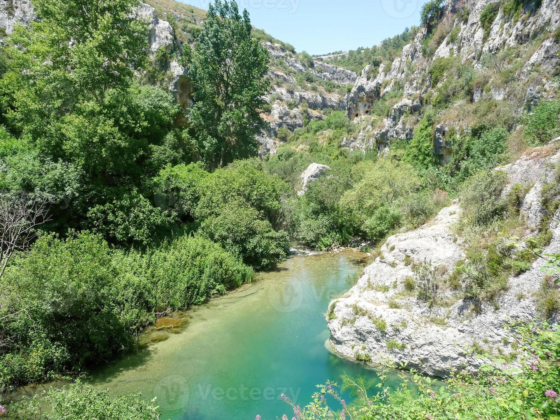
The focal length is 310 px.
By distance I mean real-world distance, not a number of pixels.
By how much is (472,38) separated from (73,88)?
34.0 meters

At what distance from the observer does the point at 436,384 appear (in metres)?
8.11

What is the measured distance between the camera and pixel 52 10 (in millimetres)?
15562

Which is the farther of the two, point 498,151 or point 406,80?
point 406,80

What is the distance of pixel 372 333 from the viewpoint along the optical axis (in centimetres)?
943

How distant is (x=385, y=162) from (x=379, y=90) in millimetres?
31148

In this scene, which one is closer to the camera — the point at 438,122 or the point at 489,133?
the point at 489,133

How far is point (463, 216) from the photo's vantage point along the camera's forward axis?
10922mm

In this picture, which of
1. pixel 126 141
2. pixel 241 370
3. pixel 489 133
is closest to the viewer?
pixel 241 370

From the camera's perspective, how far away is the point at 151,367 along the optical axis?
9.65 metres

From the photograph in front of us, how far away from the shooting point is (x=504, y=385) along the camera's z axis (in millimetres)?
4359

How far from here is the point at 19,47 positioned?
17625mm

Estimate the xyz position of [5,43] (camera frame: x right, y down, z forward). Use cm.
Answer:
(-1836, -1115, 2062)

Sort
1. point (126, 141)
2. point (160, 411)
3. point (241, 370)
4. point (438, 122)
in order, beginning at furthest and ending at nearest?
point (438, 122) → point (126, 141) → point (241, 370) → point (160, 411)

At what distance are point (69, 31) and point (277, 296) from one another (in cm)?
1728

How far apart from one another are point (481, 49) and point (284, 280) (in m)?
27.5

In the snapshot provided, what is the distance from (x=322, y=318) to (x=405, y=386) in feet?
26.8

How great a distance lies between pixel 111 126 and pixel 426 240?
15.4 metres

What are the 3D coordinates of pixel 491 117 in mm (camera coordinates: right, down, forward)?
(14711, -6430, 21453)

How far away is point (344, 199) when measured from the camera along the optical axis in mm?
23656

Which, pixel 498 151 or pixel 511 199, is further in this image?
pixel 498 151

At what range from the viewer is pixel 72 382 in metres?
8.62

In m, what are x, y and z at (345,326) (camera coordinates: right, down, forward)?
(2.11, 3.77, 9.98)
